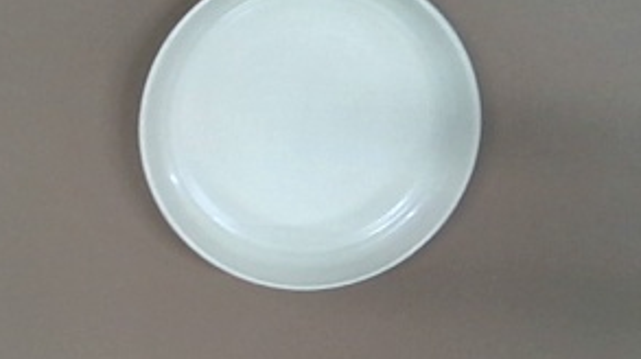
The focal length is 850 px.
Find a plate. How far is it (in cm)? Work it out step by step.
Location: (311, 97)
Opposite edges: (141, 124), (480, 124)
Span in the image = 480 - 141 = 339 px
Real span ≈ 19.8 cm
Depth = focal length · real span / span in the image = 850 · 19.8 / 339 = 49.6 cm
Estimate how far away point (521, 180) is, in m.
0.532
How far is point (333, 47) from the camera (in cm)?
49.2
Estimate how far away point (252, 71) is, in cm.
49.7
